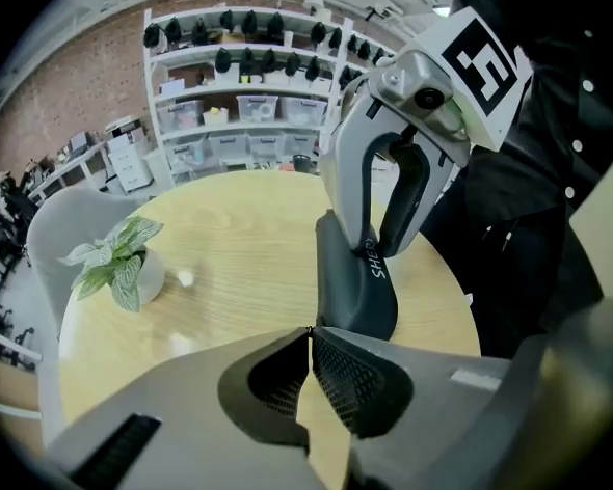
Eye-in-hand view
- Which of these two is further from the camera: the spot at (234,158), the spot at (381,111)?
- the spot at (234,158)
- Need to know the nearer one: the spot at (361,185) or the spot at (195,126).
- the spot at (361,185)
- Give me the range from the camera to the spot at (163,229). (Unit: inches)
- ~7.9 inches
